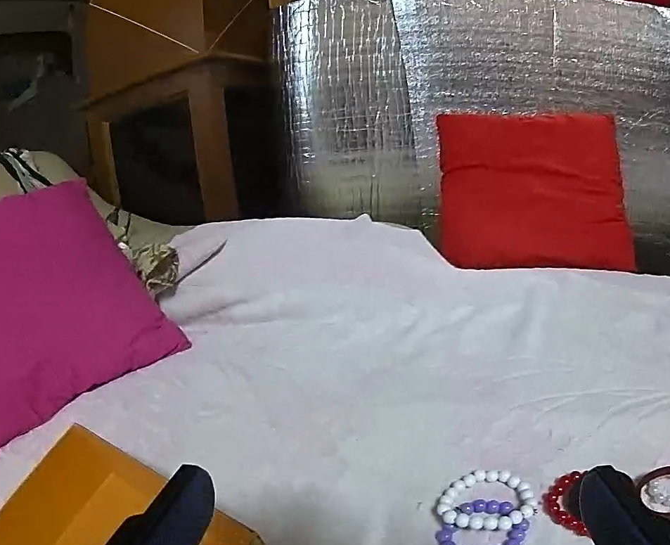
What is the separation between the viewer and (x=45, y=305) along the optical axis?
460 mm

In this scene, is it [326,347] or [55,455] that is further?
[326,347]

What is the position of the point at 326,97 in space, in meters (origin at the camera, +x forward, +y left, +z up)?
(1.006, 0.031, 0.434)

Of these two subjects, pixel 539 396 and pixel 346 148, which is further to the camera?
pixel 346 148

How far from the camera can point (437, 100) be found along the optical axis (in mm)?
929

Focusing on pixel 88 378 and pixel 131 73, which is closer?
pixel 88 378

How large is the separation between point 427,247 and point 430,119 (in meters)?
0.418

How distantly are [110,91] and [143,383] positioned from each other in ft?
2.619

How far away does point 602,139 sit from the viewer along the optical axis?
2.578ft

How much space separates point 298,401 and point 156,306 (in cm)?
29.3

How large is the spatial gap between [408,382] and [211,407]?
0.650ft

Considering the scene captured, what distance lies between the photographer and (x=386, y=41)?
90.8 centimetres

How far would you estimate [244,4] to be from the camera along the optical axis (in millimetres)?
952

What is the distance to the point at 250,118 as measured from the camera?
1.004 metres

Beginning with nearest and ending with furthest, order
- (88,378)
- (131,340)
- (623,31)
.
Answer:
(88,378)
(131,340)
(623,31)

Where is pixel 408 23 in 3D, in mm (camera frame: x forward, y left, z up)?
(876, -147, 587)

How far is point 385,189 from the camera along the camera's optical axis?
1.053 meters

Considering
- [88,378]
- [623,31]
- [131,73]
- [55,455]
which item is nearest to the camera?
[55,455]

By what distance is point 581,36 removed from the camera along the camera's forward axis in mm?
754

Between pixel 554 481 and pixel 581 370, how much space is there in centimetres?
15.8

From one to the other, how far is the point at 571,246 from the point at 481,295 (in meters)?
0.293

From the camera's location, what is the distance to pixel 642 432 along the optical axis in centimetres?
27.3

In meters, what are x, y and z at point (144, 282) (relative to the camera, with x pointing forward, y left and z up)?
(0.609, 0.289, -0.006)
